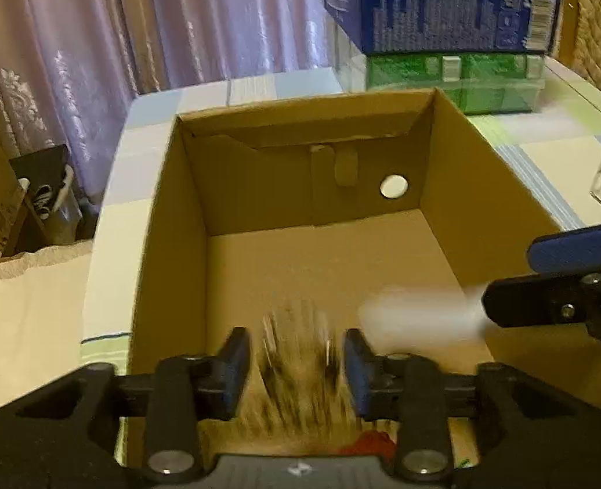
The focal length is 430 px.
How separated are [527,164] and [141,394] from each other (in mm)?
495

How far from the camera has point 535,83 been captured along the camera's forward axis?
1.667 ft

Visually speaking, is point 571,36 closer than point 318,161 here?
No

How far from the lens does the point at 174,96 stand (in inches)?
24.82

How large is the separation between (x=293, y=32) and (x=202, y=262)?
1.271 meters

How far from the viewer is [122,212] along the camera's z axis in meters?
0.435

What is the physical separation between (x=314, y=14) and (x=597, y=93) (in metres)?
1.031

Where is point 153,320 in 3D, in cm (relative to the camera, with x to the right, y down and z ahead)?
(-7.1, 3.7, 19.9)

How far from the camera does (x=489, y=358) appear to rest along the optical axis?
0.287 metres

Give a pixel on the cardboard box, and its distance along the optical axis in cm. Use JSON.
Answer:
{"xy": [478, 189], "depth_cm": 28.5}

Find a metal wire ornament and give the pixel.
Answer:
[298,375]

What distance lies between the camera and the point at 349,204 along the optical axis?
0.391 metres

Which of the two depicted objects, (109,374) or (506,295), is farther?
(506,295)

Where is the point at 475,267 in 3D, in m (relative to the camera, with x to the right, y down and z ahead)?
(0.131, 0.018, 0.306)

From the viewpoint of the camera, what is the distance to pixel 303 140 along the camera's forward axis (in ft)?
1.105

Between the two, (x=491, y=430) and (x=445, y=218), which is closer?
(x=491, y=430)

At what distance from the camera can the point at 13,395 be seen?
564 millimetres

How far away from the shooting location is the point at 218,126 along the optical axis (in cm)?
32.1

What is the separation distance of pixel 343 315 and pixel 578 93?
1.988ft
